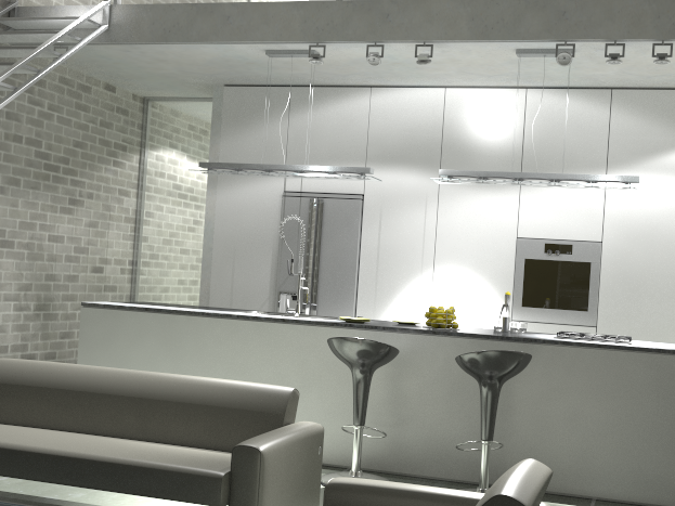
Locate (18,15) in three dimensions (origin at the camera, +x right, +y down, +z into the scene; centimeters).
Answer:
(-257, -191, 792)

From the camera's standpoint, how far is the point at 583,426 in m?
5.96

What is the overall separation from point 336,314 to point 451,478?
2554 millimetres

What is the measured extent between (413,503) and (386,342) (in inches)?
118

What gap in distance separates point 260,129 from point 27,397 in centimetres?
418

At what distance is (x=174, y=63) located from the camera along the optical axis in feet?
27.0

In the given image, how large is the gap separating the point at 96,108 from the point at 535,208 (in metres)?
4.21

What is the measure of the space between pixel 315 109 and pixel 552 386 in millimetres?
3726

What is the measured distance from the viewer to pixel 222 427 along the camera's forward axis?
15.9 feet

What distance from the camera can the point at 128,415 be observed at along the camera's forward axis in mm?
5026

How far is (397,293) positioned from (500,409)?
2.37m

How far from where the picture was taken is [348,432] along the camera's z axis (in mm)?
6188

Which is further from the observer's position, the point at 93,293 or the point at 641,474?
the point at 93,293

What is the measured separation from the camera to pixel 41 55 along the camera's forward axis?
7179mm

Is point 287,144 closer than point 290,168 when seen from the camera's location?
No

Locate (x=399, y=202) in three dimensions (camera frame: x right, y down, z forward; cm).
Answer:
(54, -44, 838)

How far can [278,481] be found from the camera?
431 cm

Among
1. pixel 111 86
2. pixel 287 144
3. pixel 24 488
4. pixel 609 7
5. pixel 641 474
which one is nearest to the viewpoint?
pixel 24 488

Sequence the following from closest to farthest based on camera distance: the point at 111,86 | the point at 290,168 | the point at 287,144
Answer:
the point at 290,168 < the point at 287,144 < the point at 111,86

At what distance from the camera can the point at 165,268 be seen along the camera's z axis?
981 cm

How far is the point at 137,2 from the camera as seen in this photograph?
975 centimetres

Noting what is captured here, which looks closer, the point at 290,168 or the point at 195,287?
the point at 290,168

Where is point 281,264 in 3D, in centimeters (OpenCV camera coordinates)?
(-50, 11, 866)
